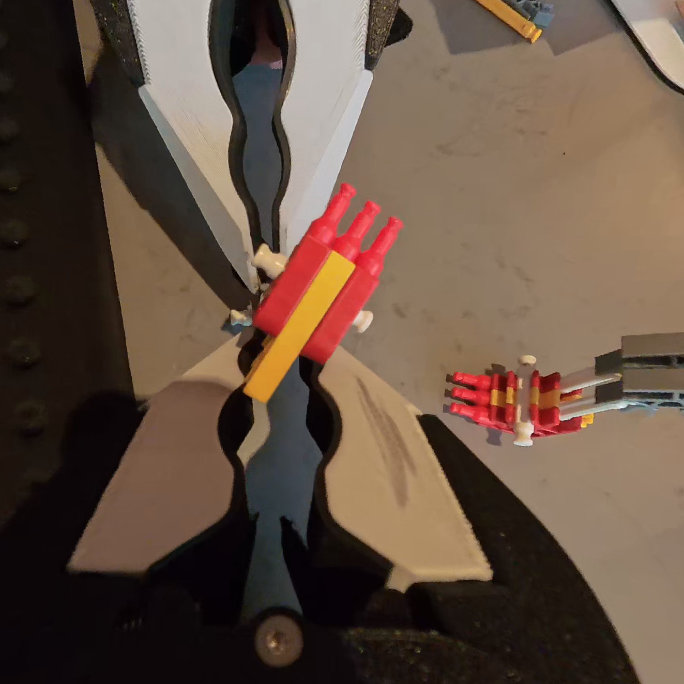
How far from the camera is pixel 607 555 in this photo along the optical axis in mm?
164

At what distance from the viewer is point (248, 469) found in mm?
142

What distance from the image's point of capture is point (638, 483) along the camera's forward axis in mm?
178

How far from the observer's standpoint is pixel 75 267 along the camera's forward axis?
13.3cm

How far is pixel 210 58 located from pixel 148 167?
82 mm

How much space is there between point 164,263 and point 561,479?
0.580 feet

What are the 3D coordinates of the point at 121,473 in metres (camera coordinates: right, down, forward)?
(-0.042, 0.025, 0.072)

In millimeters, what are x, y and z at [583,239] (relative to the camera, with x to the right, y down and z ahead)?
(108, -46, 218)

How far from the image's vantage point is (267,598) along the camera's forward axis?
0.128 metres

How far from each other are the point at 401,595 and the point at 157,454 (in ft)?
0.166

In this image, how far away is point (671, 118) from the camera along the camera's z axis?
0.862 ft

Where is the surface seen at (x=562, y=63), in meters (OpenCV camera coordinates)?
(0.114, -0.148, 0.260)

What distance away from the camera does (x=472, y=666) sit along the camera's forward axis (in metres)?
0.049

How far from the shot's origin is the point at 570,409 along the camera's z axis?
0.150m

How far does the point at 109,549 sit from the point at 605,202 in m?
0.253

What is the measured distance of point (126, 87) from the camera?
187mm
